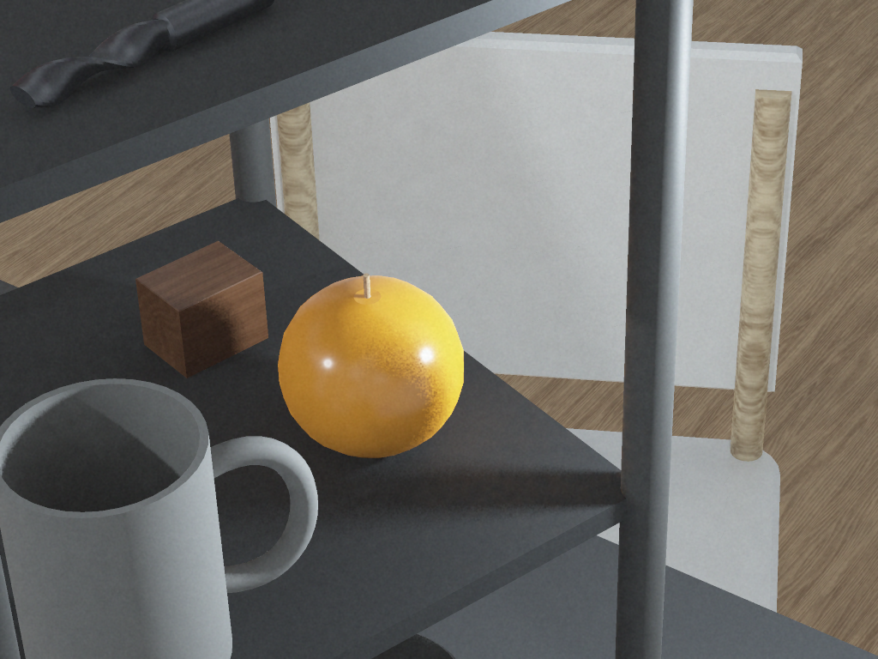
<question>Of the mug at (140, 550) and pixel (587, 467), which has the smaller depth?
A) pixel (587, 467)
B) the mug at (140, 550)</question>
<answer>B</answer>
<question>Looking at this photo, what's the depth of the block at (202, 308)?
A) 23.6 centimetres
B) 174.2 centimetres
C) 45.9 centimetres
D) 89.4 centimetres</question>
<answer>D</answer>
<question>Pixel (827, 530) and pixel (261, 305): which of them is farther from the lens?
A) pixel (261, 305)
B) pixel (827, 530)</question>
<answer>B</answer>
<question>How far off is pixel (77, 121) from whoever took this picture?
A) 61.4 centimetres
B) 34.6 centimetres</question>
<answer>A</answer>
